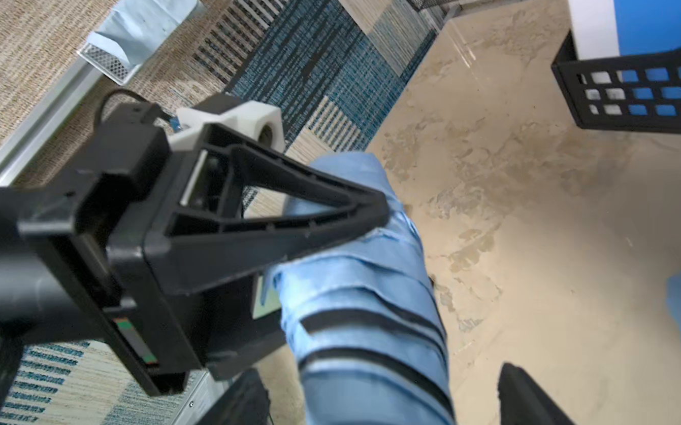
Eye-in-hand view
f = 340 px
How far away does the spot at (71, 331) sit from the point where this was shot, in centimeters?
12.6 cm from the camera.

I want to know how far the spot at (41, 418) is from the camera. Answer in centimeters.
Approximately 60.7 cm.

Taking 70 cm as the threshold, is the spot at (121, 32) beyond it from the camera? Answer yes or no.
no

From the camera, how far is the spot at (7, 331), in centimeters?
It's roughly 12.4 cm from the lens.

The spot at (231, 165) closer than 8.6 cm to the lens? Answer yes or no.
no

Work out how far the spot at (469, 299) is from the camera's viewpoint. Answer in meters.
It's roughly 0.351 m from the lens.

